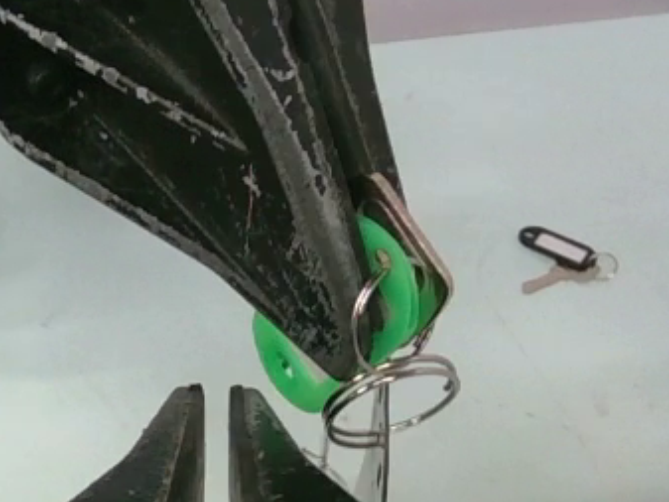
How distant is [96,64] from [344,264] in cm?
5.3

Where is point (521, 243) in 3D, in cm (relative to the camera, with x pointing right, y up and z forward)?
(11.4, 0.4, 55.7)

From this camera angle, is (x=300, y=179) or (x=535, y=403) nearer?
(x=300, y=179)

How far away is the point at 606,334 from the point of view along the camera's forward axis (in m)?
0.509

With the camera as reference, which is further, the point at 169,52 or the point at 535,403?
the point at 535,403

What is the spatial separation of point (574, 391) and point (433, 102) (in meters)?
0.264

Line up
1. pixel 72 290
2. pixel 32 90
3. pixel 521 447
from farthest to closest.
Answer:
pixel 72 290, pixel 521 447, pixel 32 90

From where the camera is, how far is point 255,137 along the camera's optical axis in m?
0.124

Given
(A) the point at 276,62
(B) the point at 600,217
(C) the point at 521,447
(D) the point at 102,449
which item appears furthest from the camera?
(B) the point at 600,217

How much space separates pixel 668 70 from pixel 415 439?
0.418m

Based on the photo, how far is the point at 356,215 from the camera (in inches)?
4.99

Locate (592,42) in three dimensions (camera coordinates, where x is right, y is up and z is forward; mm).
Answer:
(204, 167, 733)

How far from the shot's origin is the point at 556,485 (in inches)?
17.08

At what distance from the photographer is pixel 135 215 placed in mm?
145

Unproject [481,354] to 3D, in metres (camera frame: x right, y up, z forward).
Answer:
(0.080, -0.058, 0.488)

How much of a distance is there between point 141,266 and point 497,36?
0.374 meters

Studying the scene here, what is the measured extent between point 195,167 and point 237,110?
1.6cm

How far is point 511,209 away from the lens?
22.78 inches

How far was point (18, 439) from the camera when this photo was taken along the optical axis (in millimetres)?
414

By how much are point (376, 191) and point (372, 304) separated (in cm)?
1.7

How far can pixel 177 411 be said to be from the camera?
0.123 m

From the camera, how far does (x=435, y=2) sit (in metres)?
0.784

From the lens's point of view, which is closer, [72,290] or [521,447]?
[521,447]
